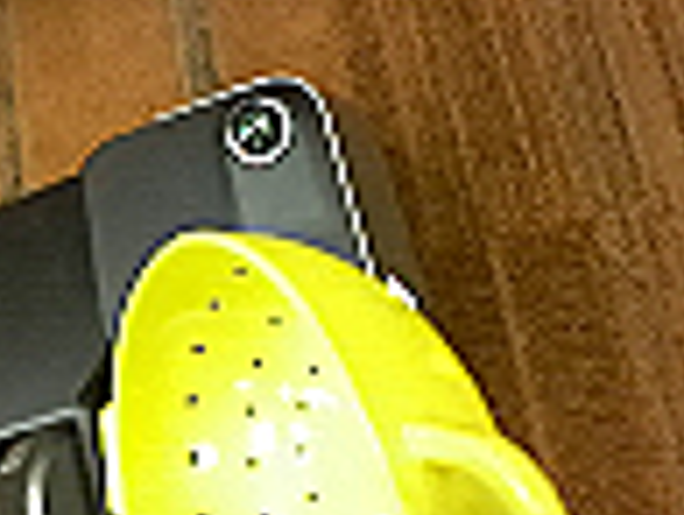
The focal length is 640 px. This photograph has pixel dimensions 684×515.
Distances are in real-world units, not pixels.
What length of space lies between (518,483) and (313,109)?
426mm

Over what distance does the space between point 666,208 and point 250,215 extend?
0.462 m

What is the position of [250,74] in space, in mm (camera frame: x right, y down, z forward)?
(-120, -242, 852)

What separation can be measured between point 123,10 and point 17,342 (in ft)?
1.875

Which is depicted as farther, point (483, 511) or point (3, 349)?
point (3, 349)

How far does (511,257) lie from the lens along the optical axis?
2.363ft

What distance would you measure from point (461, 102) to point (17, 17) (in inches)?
27.44

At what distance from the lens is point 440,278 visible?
0.738m

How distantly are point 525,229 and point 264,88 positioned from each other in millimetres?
355

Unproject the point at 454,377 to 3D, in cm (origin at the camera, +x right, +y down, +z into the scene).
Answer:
(3.0, 3.2, 16.5)

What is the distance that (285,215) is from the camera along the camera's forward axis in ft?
1.639

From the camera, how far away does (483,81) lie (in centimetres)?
75.9

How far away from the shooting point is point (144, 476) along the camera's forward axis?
0.203 meters

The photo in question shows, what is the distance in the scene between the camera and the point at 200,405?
0.212 metres

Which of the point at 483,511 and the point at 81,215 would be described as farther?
the point at 81,215

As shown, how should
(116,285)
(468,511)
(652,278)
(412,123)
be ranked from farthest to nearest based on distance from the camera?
(412,123) > (652,278) > (116,285) > (468,511)

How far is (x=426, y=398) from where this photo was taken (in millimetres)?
147

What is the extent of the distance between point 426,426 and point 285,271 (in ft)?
0.189

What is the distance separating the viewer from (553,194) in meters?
0.718

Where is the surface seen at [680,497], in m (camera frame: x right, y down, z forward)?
(0.350, 0.248, 0.638)

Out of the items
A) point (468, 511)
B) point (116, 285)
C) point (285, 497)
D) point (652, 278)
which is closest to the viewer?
point (468, 511)

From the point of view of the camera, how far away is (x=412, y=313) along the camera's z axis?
7.15 inches

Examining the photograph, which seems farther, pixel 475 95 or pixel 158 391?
pixel 475 95
